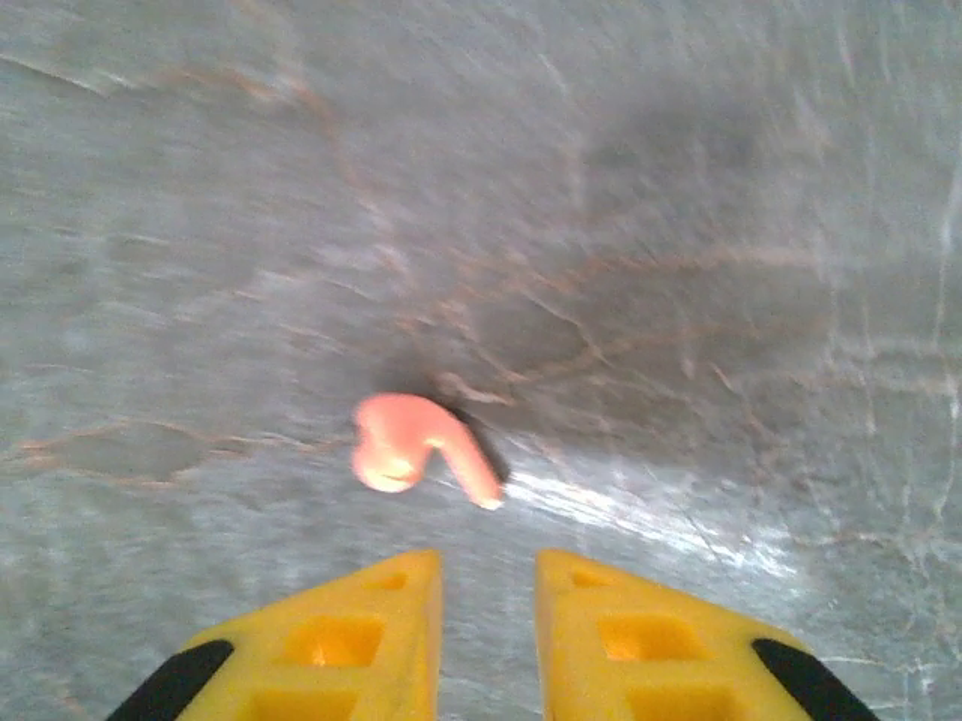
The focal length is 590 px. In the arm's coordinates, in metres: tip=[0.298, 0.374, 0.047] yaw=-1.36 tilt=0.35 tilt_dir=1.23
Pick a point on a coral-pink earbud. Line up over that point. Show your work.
Coral-pink earbud: at (414, 448)
Spot straight below the gripper: (532, 490)
Error right in the image ≈ -0.021 m
Error up in the image ≈ 0.012 m
Image right, in the arm's axes = (cos(yaw), sin(yaw)) = (cos(-1.36), sin(-1.36)) = (0.209, -0.978)
Image up, in the arm's axes = (-sin(yaw), cos(yaw)) = (0.978, 0.209)
Move = error right × image right + error up × image up = -0.021 × (0.209, -0.978) + 0.012 × (0.978, 0.209) = (0.007, 0.023) m
New position = tip + move = (0.298, 0.374) + (0.007, 0.023) = (0.305, 0.397) m
Distance to move = √(0.007² + 0.023²) = 0.024 m
Already lined up (within 0.02 m)? 0.024 ≥ 0.02, so no
